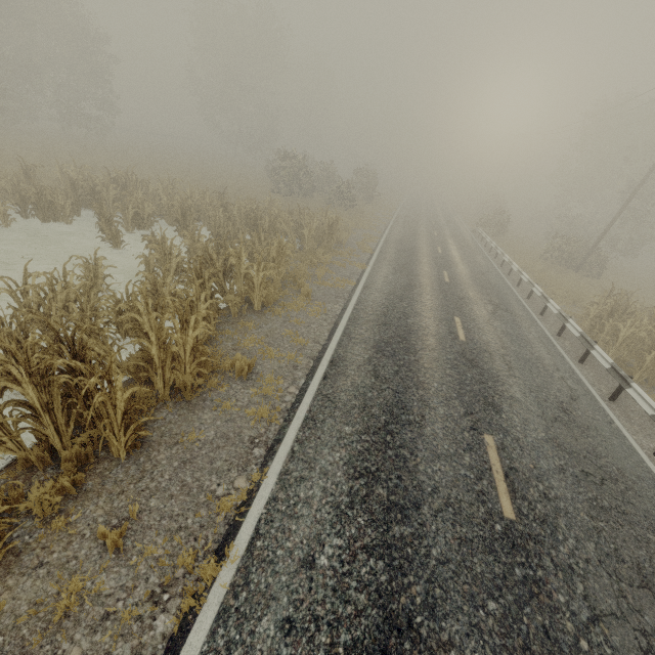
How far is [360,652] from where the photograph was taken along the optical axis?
11.0 ft

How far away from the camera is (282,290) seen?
11414 millimetres

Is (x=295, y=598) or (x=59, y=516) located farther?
(x=59, y=516)

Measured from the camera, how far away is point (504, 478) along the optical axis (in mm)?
5641

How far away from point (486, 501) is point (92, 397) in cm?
626

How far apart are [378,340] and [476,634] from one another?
631 centimetres

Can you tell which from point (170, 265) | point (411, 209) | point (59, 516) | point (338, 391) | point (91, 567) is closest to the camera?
point (91, 567)

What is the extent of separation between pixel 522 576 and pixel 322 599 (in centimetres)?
266

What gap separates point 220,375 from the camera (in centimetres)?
695

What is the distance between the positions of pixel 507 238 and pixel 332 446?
3413 centimetres

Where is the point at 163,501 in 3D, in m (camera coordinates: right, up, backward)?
(-2.25, -2.39, -4.48)

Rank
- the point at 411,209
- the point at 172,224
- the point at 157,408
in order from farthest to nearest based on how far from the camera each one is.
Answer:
the point at 411,209 → the point at 172,224 → the point at 157,408

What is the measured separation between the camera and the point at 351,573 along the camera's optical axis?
3.96m

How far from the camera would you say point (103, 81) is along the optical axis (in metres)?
29.7

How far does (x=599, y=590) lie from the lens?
14.2 ft

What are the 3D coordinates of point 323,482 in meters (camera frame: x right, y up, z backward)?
(-0.05, -2.36, -4.98)

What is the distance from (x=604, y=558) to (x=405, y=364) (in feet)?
15.5

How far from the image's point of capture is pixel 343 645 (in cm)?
337

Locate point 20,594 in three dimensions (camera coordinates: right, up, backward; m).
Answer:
(-3.19, -2.77, -3.41)

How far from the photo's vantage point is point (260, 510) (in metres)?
4.48

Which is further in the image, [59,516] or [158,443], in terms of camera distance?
[158,443]

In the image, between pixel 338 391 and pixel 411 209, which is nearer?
pixel 338 391
